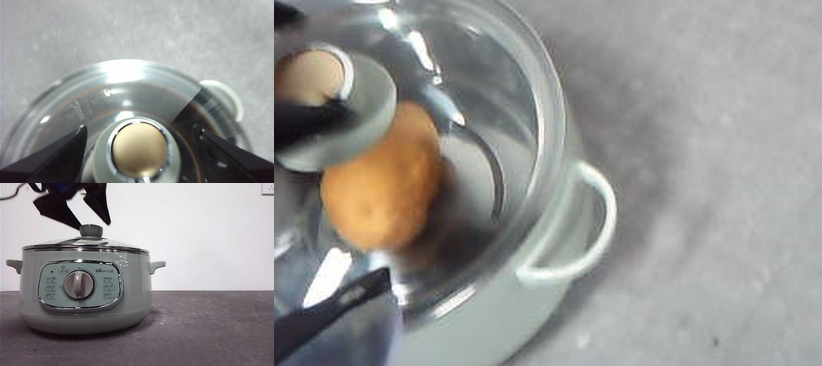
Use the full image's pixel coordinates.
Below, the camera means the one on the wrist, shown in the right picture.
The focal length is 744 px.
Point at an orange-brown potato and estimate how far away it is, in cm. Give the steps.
Pixel: (384, 186)
Edge pixels: (338, 235), (438, 143)
Size in pixels = √((438 − 338)² + (235 − 143)²) = 136 px
Real size ≈ 7.8 cm
Distance from the camera = focal length × real size / size in pixels = 744 × 7.8 / 136 = 42.7 cm
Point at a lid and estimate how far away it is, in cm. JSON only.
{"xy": [478, 70], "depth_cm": 48.5}
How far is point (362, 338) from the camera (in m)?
0.11
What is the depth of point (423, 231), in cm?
46.4
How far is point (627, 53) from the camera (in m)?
0.59
